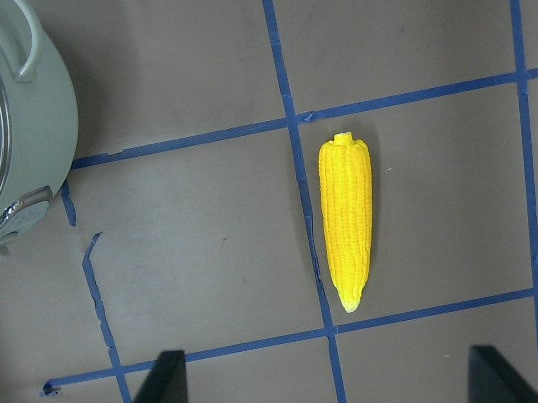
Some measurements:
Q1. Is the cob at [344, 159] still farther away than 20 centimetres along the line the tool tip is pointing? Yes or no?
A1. Yes.

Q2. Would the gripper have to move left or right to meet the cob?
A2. Right.

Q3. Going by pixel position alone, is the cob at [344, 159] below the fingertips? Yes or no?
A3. No.

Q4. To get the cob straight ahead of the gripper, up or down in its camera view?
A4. Up.

